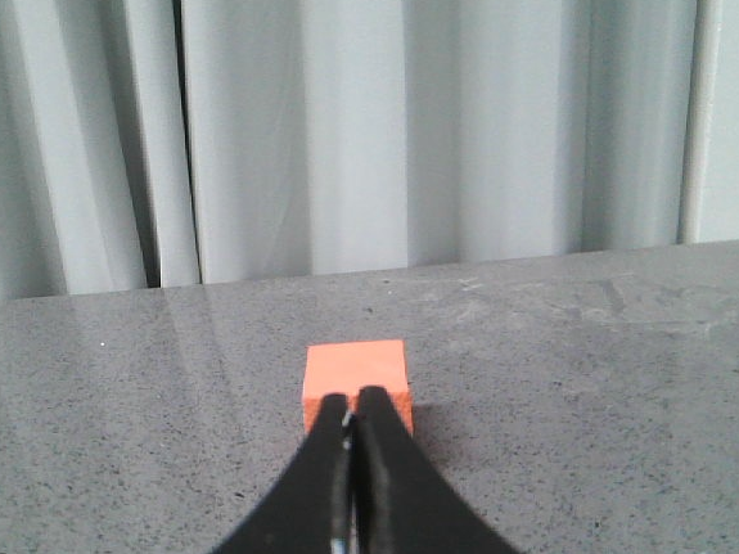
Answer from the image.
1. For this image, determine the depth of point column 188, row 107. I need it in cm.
Approx. 63.4 cm.
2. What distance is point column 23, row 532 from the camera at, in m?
Approx. 0.342 m.
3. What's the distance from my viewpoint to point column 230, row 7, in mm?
Approx. 598 mm.
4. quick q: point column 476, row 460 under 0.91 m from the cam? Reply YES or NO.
YES.
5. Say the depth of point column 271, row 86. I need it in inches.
Approx. 24.9 in.
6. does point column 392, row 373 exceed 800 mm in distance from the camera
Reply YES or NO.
NO.
